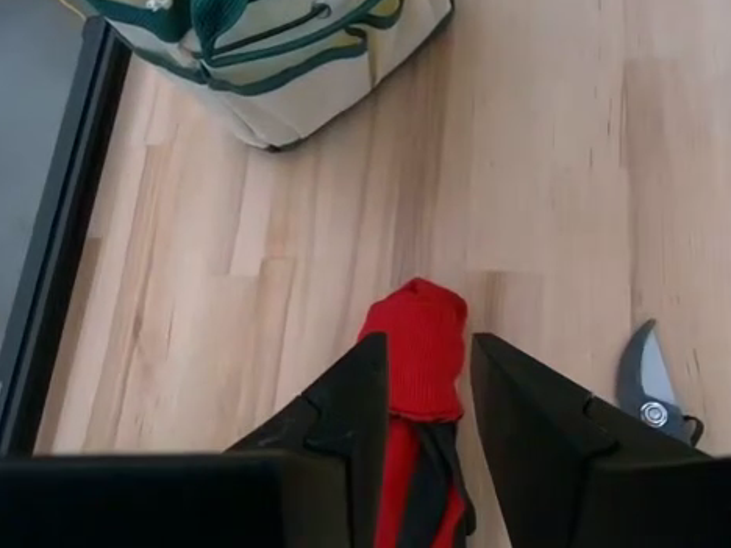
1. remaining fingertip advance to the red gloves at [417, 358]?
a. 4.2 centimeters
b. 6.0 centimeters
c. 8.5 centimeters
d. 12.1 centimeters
d
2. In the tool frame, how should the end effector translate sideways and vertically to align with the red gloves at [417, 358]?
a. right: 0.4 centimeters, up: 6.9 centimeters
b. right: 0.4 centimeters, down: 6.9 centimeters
b
